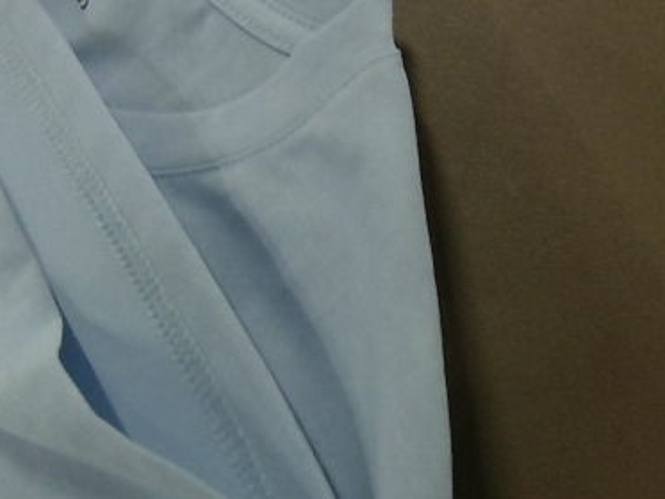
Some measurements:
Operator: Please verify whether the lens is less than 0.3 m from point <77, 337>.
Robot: Yes.
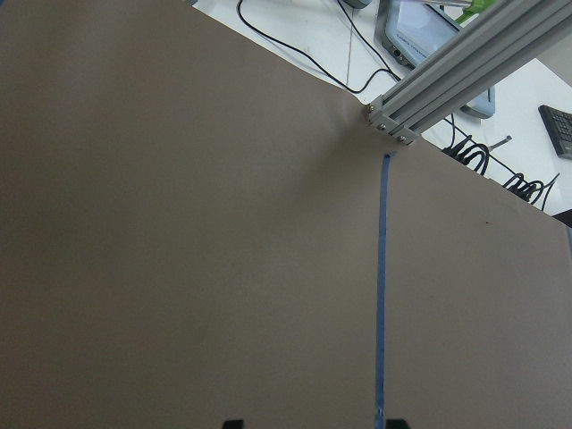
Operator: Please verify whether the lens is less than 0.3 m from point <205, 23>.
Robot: No.
